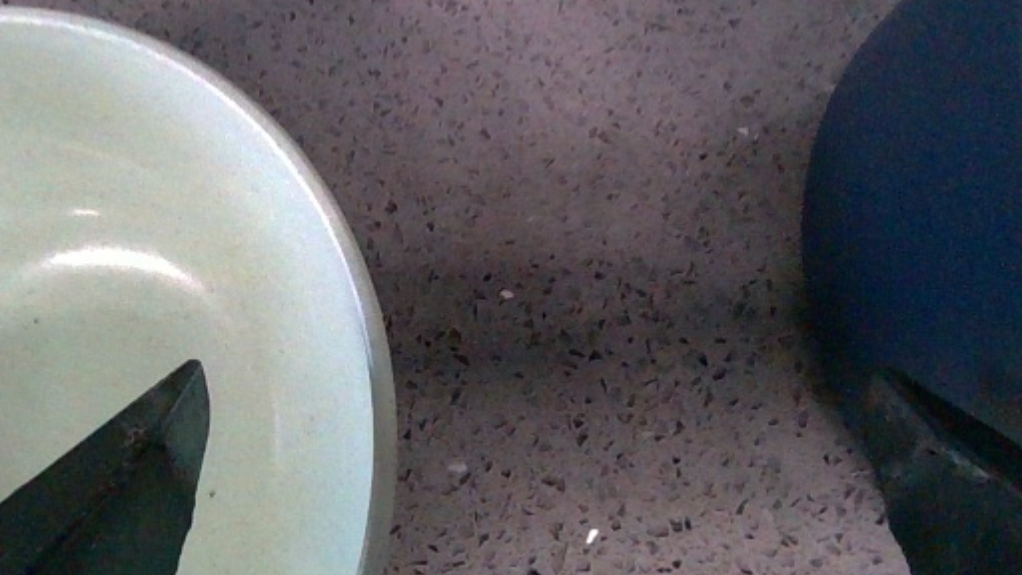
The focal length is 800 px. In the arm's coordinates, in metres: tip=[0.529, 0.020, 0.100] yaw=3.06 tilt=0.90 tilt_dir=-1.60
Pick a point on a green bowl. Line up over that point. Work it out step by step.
Green bowl: pixel (36, 318)
Spot straight below the gripper: (513, 429)
Offset right in the image ≈ -0.093 m
Offset up in the image ≈ 0.019 m
Image right, in the arm's axes = (cos(yaw), sin(yaw)) = (cos(3.06), sin(3.06)) = (-0.997, 0.082)
Image up, in the arm's axes = (-sin(yaw), cos(yaw)) = (-0.082, -0.997)
Move = offset right · image right + offset up · image up = -0.093 · (-0.997, 0.082) + 0.019 · (-0.082, -0.997) = (0.091, -0.027) m
Goal = tip + move = (0.529, 0.020) + (0.091, -0.027) = (0.620, -0.007) m
Distance to move = √(0.091² + (-0.027)²) = 0.095 m
Already lined up (within 0.02 m)? 0.095 ≥ 0.02, so no
